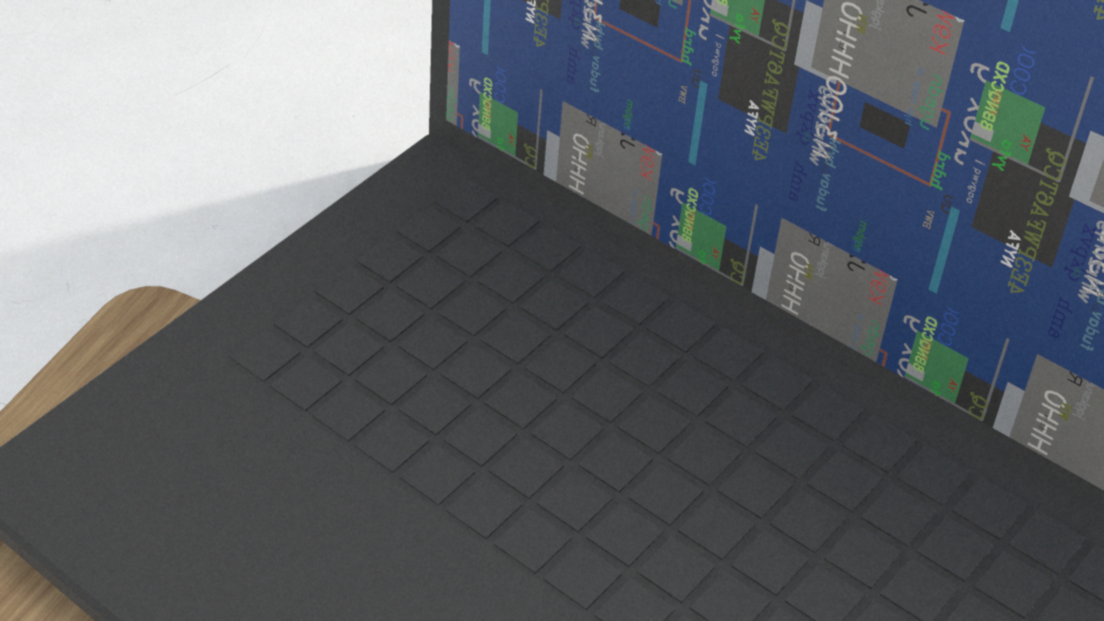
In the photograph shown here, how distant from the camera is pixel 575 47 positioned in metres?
0.553

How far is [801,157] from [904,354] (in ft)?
0.224

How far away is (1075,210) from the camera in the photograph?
456 mm

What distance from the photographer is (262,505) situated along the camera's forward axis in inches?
19.98

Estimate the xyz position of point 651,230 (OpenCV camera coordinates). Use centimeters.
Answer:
(3.3, -2.7, 57.1)

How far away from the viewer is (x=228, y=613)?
0.482 metres

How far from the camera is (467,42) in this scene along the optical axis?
1.927 ft

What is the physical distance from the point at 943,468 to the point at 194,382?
0.766 feet

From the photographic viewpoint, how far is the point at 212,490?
51.2 centimetres

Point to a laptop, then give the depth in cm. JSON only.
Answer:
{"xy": [639, 341], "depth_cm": 54.9}

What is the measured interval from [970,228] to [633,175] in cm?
12.4

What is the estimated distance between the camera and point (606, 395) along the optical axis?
53.3 cm

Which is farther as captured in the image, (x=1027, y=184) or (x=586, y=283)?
(x=586, y=283)

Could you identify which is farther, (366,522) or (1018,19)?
(366,522)

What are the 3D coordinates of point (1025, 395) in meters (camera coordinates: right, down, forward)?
(0.138, 0.025, 0.498)

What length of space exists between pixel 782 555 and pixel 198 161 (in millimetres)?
275

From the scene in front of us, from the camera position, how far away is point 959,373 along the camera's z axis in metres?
0.510

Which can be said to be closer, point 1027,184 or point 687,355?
point 1027,184
